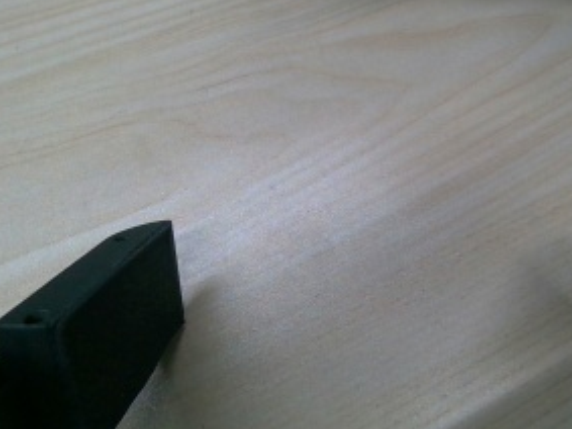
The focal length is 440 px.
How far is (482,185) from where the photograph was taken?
0.121 meters

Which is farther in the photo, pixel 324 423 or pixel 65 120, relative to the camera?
pixel 65 120

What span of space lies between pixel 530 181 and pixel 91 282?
0.372 ft

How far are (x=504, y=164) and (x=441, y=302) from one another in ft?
0.157

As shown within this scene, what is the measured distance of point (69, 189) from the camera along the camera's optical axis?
13.6cm

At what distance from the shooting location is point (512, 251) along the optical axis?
0.110 metres

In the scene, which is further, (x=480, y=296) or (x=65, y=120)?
(x=65, y=120)

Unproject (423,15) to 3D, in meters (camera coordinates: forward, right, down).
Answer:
(0.154, 0.050, -0.072)

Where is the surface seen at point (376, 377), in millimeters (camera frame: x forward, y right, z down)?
(100, 21, 38)

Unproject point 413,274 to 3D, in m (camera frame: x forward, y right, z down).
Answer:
(0.111, 0.033, 0.016)

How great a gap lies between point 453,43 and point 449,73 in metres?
0.014

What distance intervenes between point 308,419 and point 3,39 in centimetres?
16.8

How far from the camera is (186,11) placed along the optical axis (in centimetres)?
17.0

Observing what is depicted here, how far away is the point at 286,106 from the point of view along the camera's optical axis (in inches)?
5.61

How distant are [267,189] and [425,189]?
0.149ft

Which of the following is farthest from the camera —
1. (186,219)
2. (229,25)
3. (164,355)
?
(229,25)

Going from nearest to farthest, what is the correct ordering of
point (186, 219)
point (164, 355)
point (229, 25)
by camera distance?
point (164, 355) < point (186, 219) < point (229, 25)

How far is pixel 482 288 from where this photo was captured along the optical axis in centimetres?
10.7

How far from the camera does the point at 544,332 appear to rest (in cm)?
10.0

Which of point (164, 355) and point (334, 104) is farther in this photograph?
point (334, 104)

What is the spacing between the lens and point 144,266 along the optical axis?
82 millimetres

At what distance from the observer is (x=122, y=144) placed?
142 mm

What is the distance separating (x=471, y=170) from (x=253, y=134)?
0.067m
